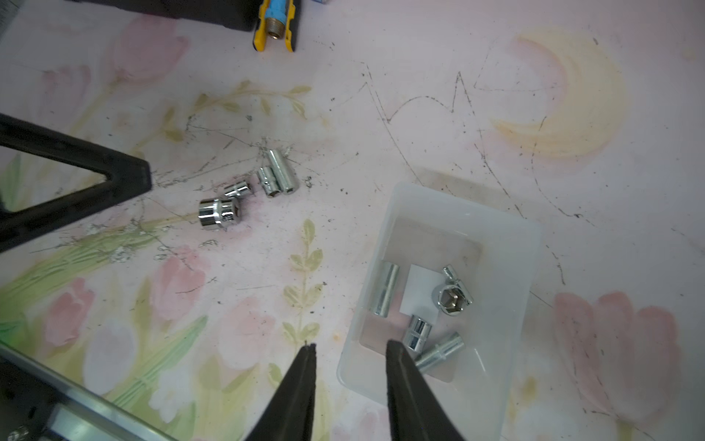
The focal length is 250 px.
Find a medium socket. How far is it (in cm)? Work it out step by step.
Pixel: (285, 176)
Edges: (273, 148), (291, 192)
Size in pixels = √((291 − 273)² + (192 − 148)²) = 48 px
Actual size ≈ 5.2 cm
Distance from the camera = focal length × actual size ÷ size in pixels = 250 × 5.2 ÷ 48 = 27.1 cm
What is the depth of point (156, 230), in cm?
28.6
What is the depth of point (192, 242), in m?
0.279
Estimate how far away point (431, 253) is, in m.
0.251
